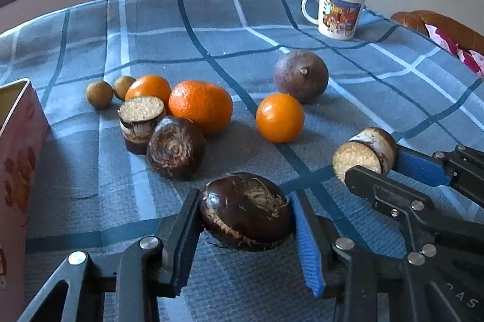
Can I get the width of the round purple-brown fruit seen at 245,210 in millimeters?
39
Estimate the true distance between the dark brown rounded fruit seen at 301,74 and the round purple-brown fruit seen at 245,210. Use millimeters.
139
Could you estimate how far the round purple-brown fruit seen at 245,210 is from the camera in millimeters?
95
